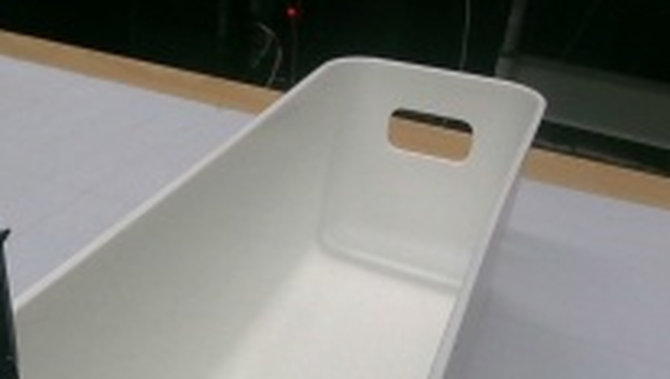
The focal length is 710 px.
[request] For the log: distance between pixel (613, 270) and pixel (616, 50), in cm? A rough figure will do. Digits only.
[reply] 147
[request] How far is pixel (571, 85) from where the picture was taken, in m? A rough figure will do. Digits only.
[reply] 1.74
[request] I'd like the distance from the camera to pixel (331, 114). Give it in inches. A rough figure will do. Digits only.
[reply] 13
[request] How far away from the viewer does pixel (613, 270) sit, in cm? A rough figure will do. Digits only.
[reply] 38
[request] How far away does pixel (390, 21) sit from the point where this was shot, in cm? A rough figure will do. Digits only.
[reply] 181
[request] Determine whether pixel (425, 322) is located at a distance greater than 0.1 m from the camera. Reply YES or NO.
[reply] YES.
